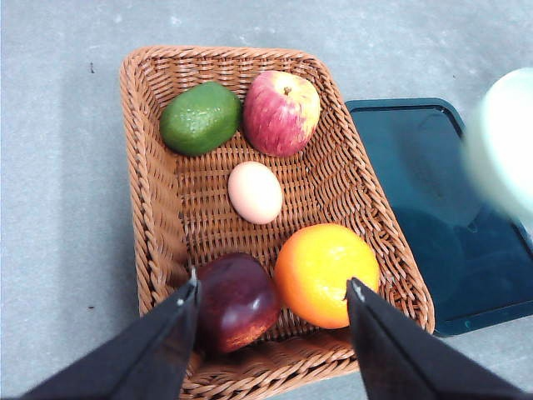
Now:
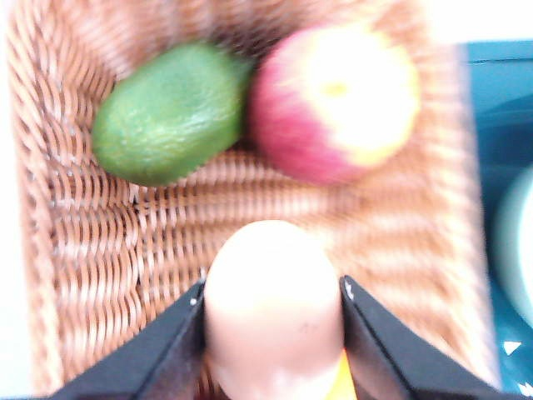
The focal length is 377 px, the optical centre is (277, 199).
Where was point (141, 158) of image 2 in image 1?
[189, 127]
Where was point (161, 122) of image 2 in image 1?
[200, 108]
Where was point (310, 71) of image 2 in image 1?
[274, 81]
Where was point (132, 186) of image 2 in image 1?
[172, 164]
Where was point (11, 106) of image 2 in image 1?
[122, 99]
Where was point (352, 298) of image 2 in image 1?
on the gripper
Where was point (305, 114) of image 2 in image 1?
[275, 97]
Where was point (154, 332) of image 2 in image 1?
on the gripper
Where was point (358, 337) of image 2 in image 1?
on the gripper
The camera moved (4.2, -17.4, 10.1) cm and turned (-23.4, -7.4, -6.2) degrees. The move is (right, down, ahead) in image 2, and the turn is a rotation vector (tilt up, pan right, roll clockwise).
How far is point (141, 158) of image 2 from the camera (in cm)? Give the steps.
Match in image 1: (189, 127)
Lens distortion: small
With the camera's turn undone = (189, 127) rotated by (23.4, 7.4, 6.2) degrees = (247, -62)
Disparity in y = -62 − 158 = -220 px
Pixels from centre = -62 − 199 = -261 px
Depth = (focal length × move down − pixels from centre × move ahead) ÷ disparity = (377 × (-17.4) − (-261) × 10.1) ÷ (-220) = (-6559.8 − (-2636.1)) ÷ (-220) = -3923.7 ÷ (-220) = 17.8 cm
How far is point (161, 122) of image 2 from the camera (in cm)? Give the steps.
Match in image 1: (200, 108)
Lens distortion: small
With the camera's turn undone = (200, 108) rotated by (23.4, 7.4, 6.2) degrees = (261, -88)
Disparity in y = -88 − 122 = -210 px
Pixels from centre = -88 − 199 = -287 px
Depth = (focal length × move down − pixels from centre × move ahead) ÷ disparity = (377 × (-17.4) − (-287) × 10.1) ÷ (-210) = (-6559.8 − (-2898.7)) ÷ (-210) = -3661.1 ÷ (-210) = 17.4 cm
